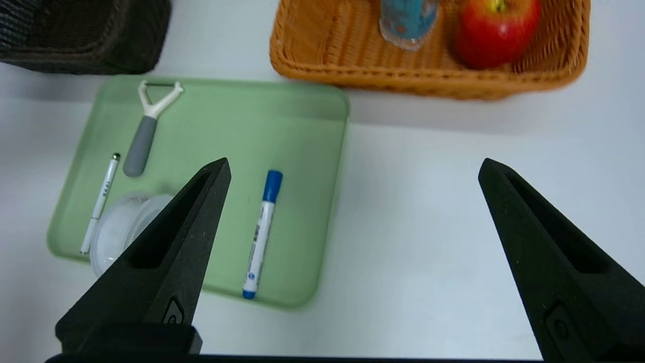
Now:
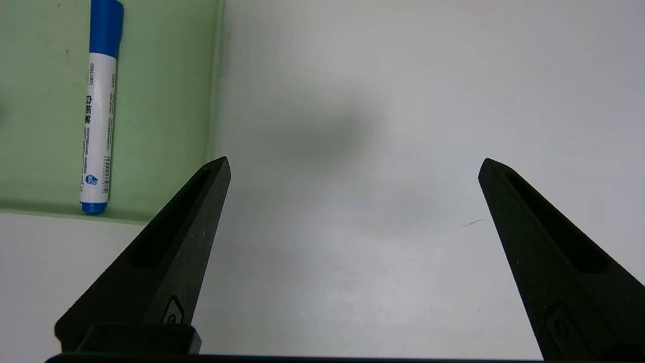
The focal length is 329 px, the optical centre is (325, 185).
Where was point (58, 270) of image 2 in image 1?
[220, 334]
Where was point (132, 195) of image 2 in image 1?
[271, 288]
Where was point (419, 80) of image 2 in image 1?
[470, 222]
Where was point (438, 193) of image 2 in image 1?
[488, 308]
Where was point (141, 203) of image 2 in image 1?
[275, 293]
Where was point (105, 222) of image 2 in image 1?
[252, 304]
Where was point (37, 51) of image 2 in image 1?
[233, 197]
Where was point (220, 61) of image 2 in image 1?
[334, 206]
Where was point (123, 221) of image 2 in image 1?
[263, 304]
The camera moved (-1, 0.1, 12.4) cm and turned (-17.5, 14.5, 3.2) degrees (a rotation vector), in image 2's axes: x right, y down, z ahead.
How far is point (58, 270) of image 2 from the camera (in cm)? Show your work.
Same point in image 1: (220, 334)
Lens distortion: small
Corrected for the turn = (220, 334) rotated by (17.5, -14.5, -3.2) degrees = (139, 242)
Parallax in x = 139 − 58 = 81 px
Pixels from centre = 139 − 325 = -186 px
Depth = (focal length × move right − pixels from centre × move ahead) ÷ parallax = (329 × (-1) − (-186) × 12.4) ÷ 81 = (-329 − (-2306.4)) ÷ 81 = 1977.4 ÷ 81 = 24.4 cm
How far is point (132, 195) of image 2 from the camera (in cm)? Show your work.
Same point in image 1: (271, 288)
Lens distortion: small
Corrected for the turn = (271, 288) rotated by (17.5, -14.5, -3.2) degrees = (188, 193)
Parallax in x = 188 − 132 = 56 px
Pixels from centre = 188 − 325 = -137 px
Depth = (focal length × move right − pixels from centre × move ahead) ÷ parallax = (329 × (-1) − (-137) × 12.4) ÷ 56 = (-329 − (-1698.8)) ÷ 56 = 1369.8 ÷ 56 = 24.5 cm
